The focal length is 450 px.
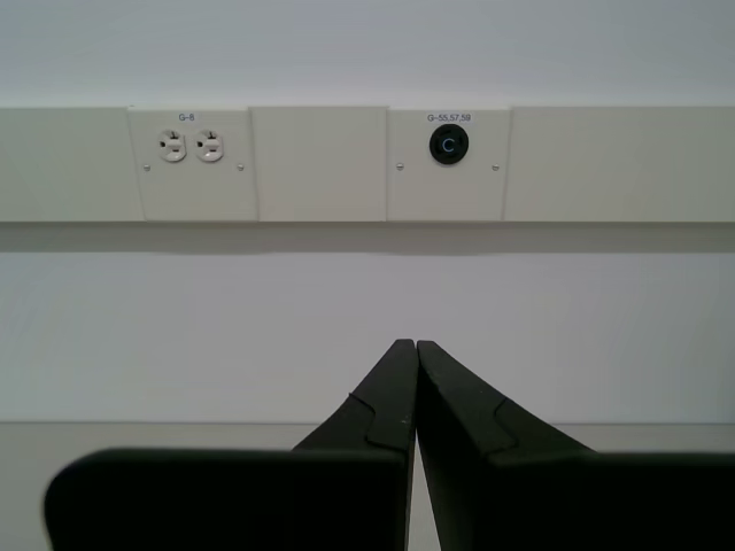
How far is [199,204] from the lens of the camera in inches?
18.76

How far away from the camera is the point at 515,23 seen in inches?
17.91

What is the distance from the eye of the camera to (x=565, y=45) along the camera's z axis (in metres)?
0.462

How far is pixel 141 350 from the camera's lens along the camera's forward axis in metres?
0.606

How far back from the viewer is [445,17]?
17.84 inches

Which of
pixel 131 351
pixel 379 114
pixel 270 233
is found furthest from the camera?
pixel 131 351

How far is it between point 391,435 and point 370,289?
511 millimetres

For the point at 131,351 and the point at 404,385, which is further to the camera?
the point at 131,351

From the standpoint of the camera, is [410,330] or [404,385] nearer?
[404,385]

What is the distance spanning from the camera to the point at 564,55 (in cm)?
46.5

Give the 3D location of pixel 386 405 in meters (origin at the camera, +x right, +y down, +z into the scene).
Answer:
(0.002, 0.020, 0.070)

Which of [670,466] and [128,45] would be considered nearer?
[670,466]

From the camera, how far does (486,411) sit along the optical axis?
69 millimetres

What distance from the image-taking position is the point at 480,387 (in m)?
0.079

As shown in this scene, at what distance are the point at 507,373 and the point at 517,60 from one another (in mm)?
393

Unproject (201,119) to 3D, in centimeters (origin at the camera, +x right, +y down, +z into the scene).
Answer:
(-17.4, -16.0, 44.0)

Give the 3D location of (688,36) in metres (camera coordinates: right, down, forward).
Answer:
(0.324, -0.254, 0.459)

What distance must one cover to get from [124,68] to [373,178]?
0.955 ft

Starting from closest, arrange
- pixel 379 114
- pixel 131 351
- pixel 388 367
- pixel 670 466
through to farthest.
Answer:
pixel 670 466 < pixel 388 367 < pixel 379 114 < pixel 131 351

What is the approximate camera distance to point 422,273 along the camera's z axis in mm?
564

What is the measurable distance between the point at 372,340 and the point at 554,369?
255mm

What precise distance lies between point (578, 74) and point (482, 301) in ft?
0.921

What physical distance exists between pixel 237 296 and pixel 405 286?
0.218m
